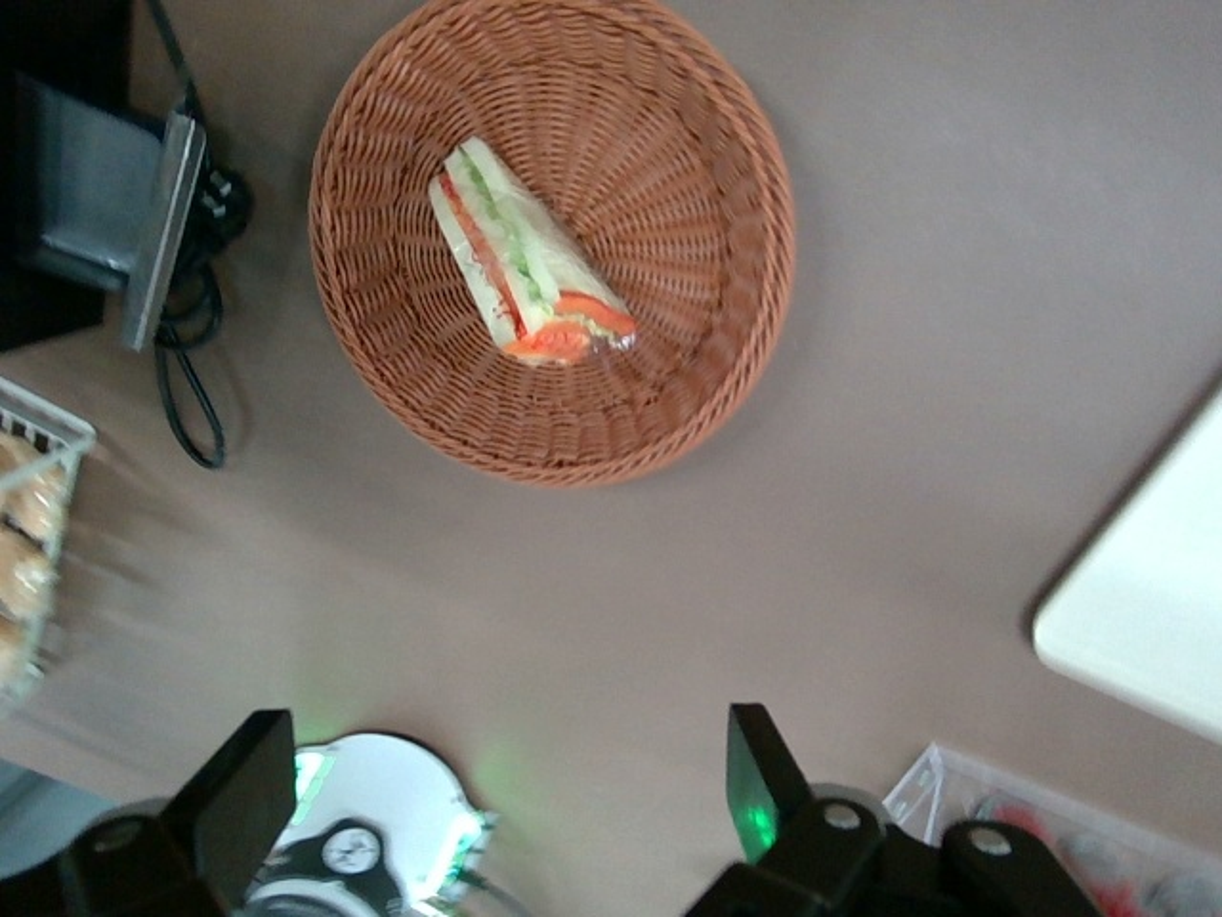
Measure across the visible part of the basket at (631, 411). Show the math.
Physical size ≈ 29.1 cm
Edge pixels: (312, 243), (793, 243)
Size in the image = 793 - 312 = 481 px
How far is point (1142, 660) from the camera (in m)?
0.546
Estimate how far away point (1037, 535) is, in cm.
52.3
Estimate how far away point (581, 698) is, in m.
0.645
